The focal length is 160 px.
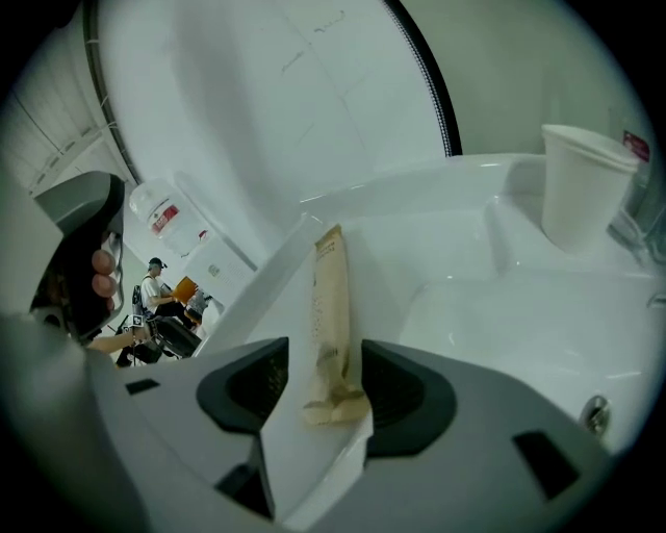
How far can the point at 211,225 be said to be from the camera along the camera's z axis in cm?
76.6

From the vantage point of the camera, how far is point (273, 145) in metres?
0.229

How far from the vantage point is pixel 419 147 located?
0.461 feet

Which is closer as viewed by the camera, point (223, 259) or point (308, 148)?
point (308, 148)

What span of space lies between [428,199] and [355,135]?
4.72 inches

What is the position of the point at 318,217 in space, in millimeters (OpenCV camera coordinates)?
(-22, -83, 269)

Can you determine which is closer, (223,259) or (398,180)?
(398,180)

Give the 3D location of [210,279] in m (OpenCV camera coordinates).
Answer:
(-0.652, 0.084, 0.728)

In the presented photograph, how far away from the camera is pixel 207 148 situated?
0.983 feet

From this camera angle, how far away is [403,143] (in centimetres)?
14.7

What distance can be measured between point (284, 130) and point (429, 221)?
24.8 cm

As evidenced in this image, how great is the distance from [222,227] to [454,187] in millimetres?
934

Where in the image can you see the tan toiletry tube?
(331, 312)

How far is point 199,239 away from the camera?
2.329 feet

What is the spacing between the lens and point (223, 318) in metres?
0.175

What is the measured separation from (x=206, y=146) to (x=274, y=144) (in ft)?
0.877

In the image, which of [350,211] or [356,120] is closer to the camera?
[356,120]

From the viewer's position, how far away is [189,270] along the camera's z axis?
647 millimetres
